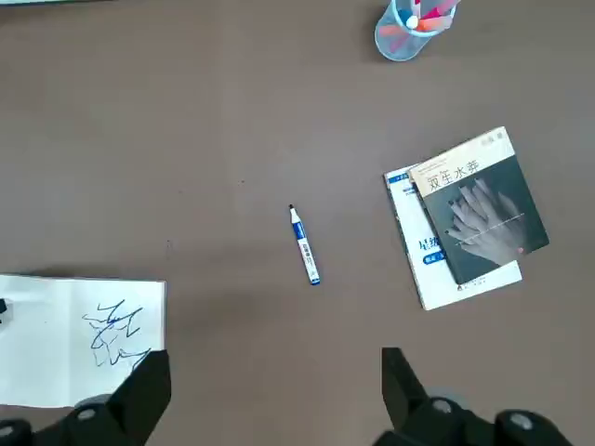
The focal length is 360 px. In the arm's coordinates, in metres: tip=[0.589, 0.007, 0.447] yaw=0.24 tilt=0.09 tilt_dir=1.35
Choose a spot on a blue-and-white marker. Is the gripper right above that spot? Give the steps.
Blue-and-white marker: pixel (296, 222)
Where the gripper would land: (284, 248)
Offset right in the image: about 0.020 m
Offset up in the image: about 0.043 m
Image right, in the arm's axes = (cos(yaw), sin(yaw)) = (cos(0.24), sin(0.24)) = (0.971, 0.238)
Image up, in the arm's axes = (-sin(yaw), cos(yaw)) = (-0.238, 0.971)
Move = offset right * image right + offset up * image up = 0.020 * (0.971, 0.238) + 0.043 * (-0.238, 0.971) = (0.009, 0.047) m
Target = tip + move = (0.589, 0.007) + (0.009, 0.047) = (0.598, 0.054) m
Length of the move = sqrt(0.009^2 + 0.047^2) = 0.048 m
Lined up (within 0.02 m)? 0.048 >= 0.02, so no
